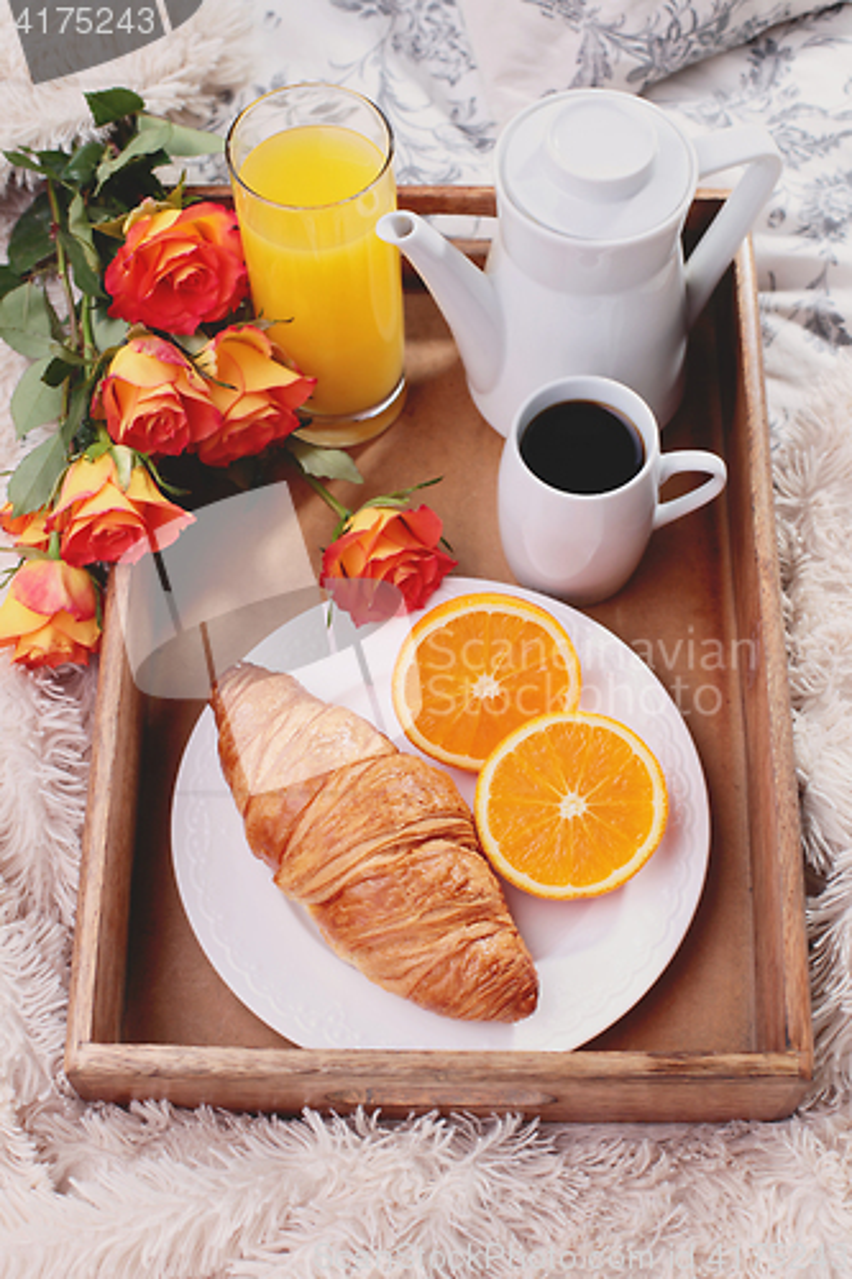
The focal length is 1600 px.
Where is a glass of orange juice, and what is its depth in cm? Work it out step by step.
Location: (323, 249)
Edge pixels: (295, 85), (359, 441)
Size in the image = √((359 − 295)² + (441 − 85)²) = 362 px
Actual size ≈ 15.0 cm
Depth = focal length × actual size ÷ size in the image = 1600 × 15.0 ÷ 362 = 66.3 cm
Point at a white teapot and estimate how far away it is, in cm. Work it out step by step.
Location: (587, 249)
Edge pixels: (464, 361), (761, 131)
Size in the image = √((761 − 464)² + (361 − 131)²) = 376 px
Actual size ≈ 14.9 cm
Depth = focal length × actual size ÷ size in the image = 1600 × 14.9 ÷ 376 = 63.4 cm
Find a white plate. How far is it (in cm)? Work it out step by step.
Location: (556, 932)
Edge pixels: (177, 881), (704, 850)
Size in the image = √((704 − 177)² + (881 − 850)²) = 528 px
Actual size ≈ 20.0 cm
Depth = focal length × actual size ÷ size in the image = 1600 × 20.0 ÷ 528 = 60.6 cm
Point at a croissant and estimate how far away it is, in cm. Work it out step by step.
Location: (372, 847)
Edge pixels: (223, 676), (518, 1019)
Size in the image = √((518 − 223)² + (1019 − 676)²) = 452 px
Actual size ≈ 16.8 cm
Depth = focal length × actual size ÷ size in the image = 1600 × 16.8 ÷ 452 = 59.5 cm
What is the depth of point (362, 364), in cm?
69.5
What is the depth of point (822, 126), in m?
0.83
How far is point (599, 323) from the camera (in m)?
0.65
